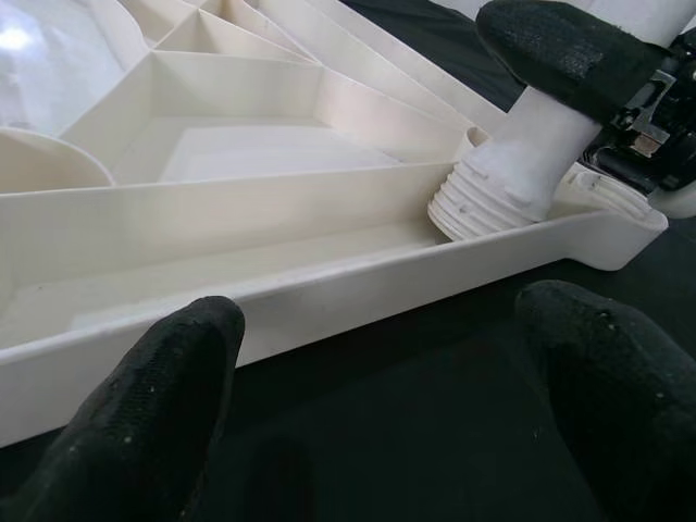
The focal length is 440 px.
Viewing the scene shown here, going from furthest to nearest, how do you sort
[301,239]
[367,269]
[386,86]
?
[386,86]
[301,239]
[367,269]

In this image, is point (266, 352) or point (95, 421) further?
point (266, 352)

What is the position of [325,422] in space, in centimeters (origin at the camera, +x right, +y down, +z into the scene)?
(-0.7, 5.1, 13.8)

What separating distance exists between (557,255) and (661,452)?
179 millimetres

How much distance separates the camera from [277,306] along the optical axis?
12.1 cm

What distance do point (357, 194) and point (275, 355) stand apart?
0.080 meters

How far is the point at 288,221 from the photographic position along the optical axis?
182 millimetres

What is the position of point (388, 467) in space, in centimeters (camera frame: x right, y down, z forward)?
(1.2, 6.2, 13.3)

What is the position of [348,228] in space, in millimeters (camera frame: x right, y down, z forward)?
(0, -14, 204)

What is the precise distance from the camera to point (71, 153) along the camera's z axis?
136mm

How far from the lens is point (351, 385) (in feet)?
0.496

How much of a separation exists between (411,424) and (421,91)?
0.197m

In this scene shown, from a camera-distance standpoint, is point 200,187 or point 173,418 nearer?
point 173,418

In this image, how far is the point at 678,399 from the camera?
2.30 inches

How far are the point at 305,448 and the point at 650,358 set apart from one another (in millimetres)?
96

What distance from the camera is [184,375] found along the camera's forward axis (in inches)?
2.73

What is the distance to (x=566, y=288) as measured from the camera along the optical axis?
0.087 metres

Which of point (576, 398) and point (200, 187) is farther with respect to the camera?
point (200, 187)

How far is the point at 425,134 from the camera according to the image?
249 millimetres

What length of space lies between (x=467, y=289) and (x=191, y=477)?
0.137 meters

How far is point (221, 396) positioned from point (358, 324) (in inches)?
3.06

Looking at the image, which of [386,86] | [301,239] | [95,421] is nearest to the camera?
[95,421]

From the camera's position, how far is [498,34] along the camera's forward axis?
153mm
